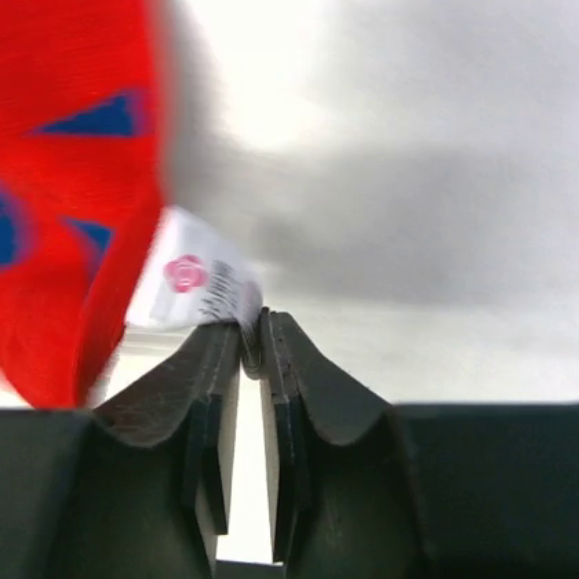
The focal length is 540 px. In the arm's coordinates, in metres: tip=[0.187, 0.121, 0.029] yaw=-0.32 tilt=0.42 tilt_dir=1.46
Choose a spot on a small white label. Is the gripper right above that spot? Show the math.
Small white label: pixel (189, 277)
Spot straight below the gripper: (240, 314)
Error right in the image ≈ -0.014 m
Error up in the image ≈ 0.010 m
Image right, in the arm's axes = (cos(yaw), sin(yaw)) = (cos(-0.32), sin(-0.32)) = (0.949, -0.315)
Image up, in the arm's axes = (-sin(yaw), cos(yaw)) = (0.315, 0.949)
Move = error right × image right + error up × image up = -0.014 × (0.949, -0.315) + 0.010 × (0.315, 0.949) = (-0.010, 0.014) m
New position = tip + move = (0.187, 0.121) + (-0.010, 0.014) = (0.177, 0.135) m
Distance to move = √((-0.010)² + 0.014²) = 0.017 m
Lined up (within 0.02 m)? 0.017 < 0.02, so yes
